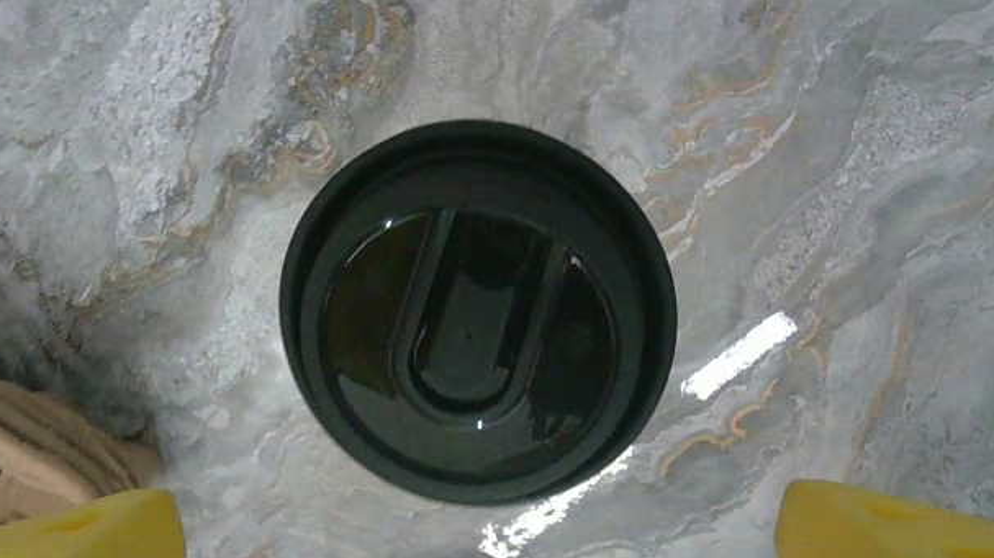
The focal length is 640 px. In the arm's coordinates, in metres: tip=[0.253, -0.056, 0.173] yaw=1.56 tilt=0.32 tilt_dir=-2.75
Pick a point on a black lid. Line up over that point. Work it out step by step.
Black lid: pixel (480, 293)
Going straight down, the gripper lands at: (504, 414)
Offset right in the picture ≈ -0.003 m
Offset up in the picture ≈ 0.027 m
Picture right, in the arm's axes = (cos(yaw), sin(yaw)) = (cos(1.56), sin(1.56)) = (0.011, 1.000)
Picture up, in the arm's axes = (-sin(yaw), cos(yaw)) = (-1.000, 0.011)
Move = offset right × picture right + offset up × picture up = -0.003 × (0.011, 1.000) + 0.027 × (-1.000, 0.011) = (-0.027, -0.003) m
Target = tip + move = (0.253, -0.056) + (-0.027, -0.003) = (0.226, -0.059) m
Distance to move = √((-0.027)² + (-0.003)²) = 0.027 m
Lined up before the move (within 0.02 m)? 0.027 ≥ 0.02, so no
